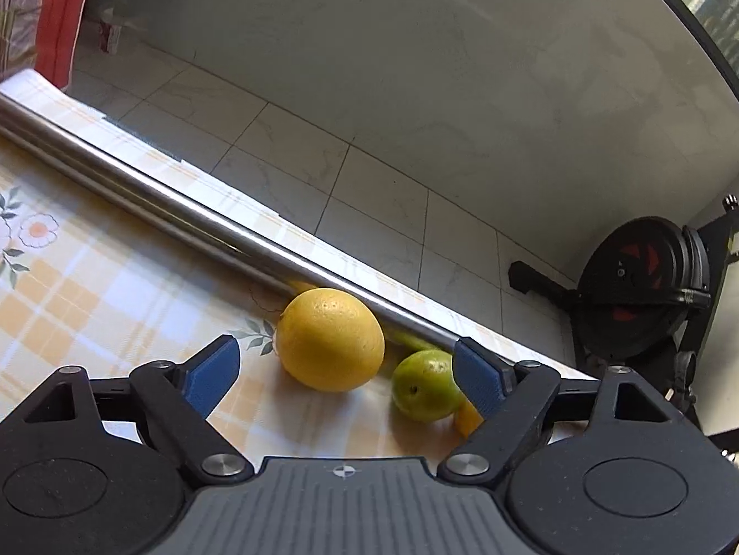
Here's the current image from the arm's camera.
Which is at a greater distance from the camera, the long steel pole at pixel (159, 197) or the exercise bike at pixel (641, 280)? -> the exercise bike
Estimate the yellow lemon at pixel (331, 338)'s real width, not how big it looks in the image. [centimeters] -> 6.3 centimeters
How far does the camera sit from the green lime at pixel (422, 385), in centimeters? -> 23.3 centimeters
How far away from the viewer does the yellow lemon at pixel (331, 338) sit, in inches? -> 8.1 inches
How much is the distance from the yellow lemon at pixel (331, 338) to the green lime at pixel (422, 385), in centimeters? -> 6.9 centimeters
